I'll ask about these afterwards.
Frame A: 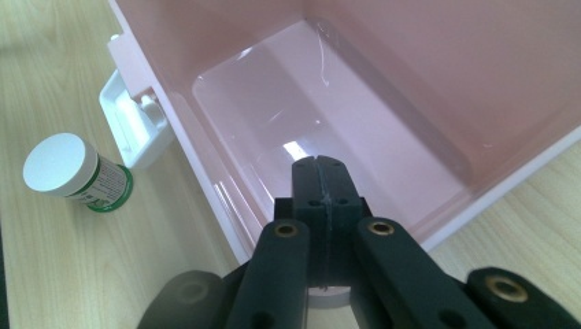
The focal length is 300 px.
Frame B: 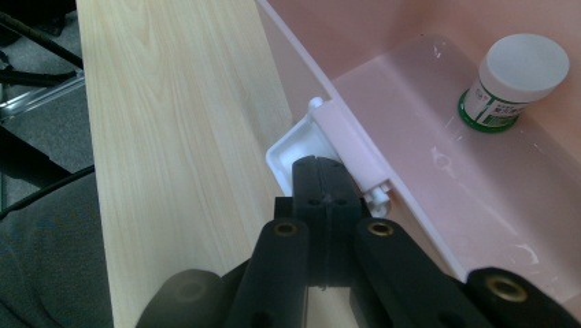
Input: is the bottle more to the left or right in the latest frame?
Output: right
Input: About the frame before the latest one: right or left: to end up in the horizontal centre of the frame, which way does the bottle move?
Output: right
